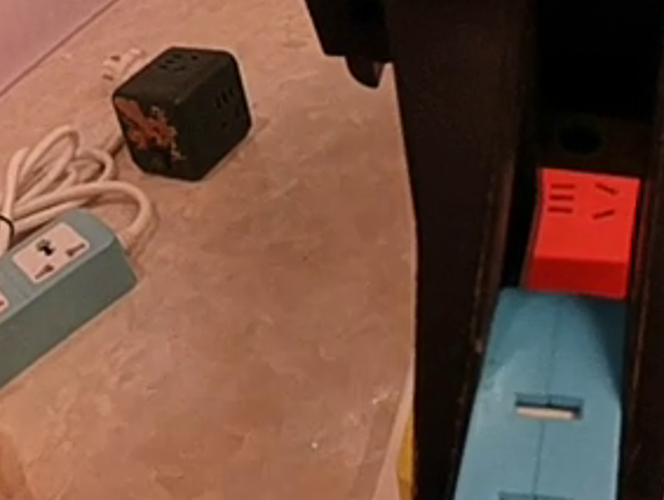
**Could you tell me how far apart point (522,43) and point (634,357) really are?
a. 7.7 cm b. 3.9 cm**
b

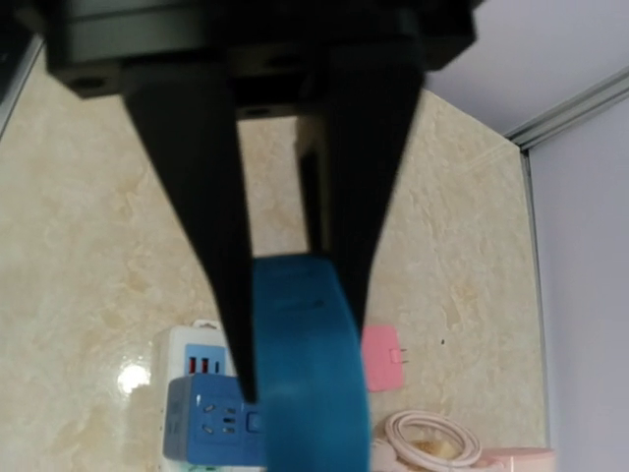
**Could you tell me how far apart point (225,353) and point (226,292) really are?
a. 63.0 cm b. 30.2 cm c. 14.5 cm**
b

